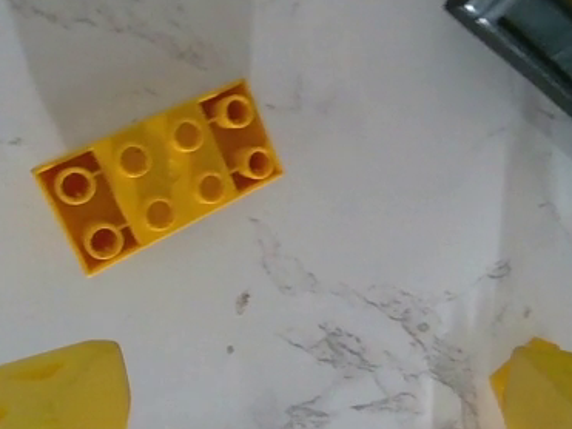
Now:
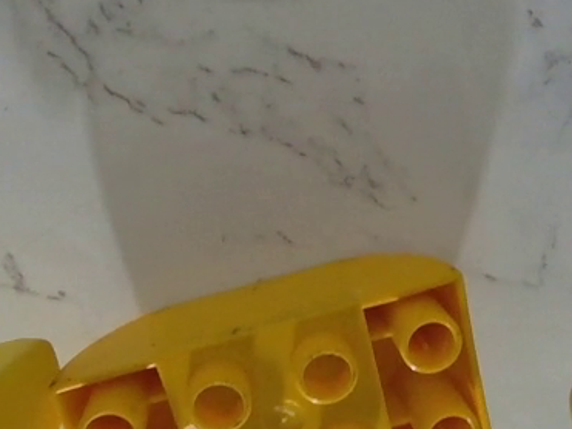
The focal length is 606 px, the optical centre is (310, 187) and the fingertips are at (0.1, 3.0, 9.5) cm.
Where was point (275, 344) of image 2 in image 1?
[157, 127]
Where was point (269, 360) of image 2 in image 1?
[155, 136]
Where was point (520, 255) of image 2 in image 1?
[283, 92]
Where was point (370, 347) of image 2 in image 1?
[208, 124]
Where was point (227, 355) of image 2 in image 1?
[132, 137]
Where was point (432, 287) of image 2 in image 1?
[233, 86]
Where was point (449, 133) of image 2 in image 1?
[231, 24]
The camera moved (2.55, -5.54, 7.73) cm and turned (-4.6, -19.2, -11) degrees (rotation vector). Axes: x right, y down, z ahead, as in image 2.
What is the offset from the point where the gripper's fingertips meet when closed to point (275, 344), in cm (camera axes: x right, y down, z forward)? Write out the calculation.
In image 1: (157, 127)
Lens distortion: small
With the camera's turn undone = (157, 127) rotated by (4.6, 19.2, 11) degrees = (380, 71)
Parallax in y = 71 - 344 = -273 px
Pixels from centre = 71 - 187 = -116 px
Depth = (focal length × move down - pixels from centre × move ahead) / parallax = (606 × (-5.54) - (-116) × 7.73) / (-273) = (-3357.24 - (-896.68)) / (-273) = -2460.56 / (-273) = 9.0 cm
Right of the camera = (x - centre x) × depth / focal length = (275 - 310) × 9.0 / 606 = -0.5 cm
Down from the camera = (y - centre y) × depth / focal length = (344 - 187) × 9.0 / 606 = 2.3 cm
Offset = (right, down, depth) - fingertips = (-0.5, 2.3, 9.0) - (0.1, 3.0, 9.5) = (-0.6, -0.7, -0.5) cm
Between the fingers? yes
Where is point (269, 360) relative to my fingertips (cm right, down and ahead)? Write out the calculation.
In image 1: (155, 136)
Lens distortion: small
With the camera's turn undone = (155, 136) rotated by (4.6, 19.2, 11) degrees = (377, 79)
Parallax in y = 79 - 360 = -281 px
Pixels from centre = 79 - 187 = -108 px
Depth = (focal length × move down - pixels from centre × move ahead) / parallax = (606 × (-5.54) - (-108) × 7.73) / (-281) = (-3357.24 - (-834.84)) / (-281) = -2522.4 / (-281) = 9.0 cm
Right of the camera = (x - centre x) × depth / focal length = (269 - 310) × 9.0 / 606 = -0.6 cm
Down from the camera = (y - centre y) × depth / focal length = (360 - 187) × 9.0 / 606 = 2.6 cm
Offset = (right, down, depth) - fingertips = (-0.6, 2.6, 9.0) - (0.1, 3.0, 9.5) = (-0.7, -0.4, -0.5) cm
Between the fingers? yes
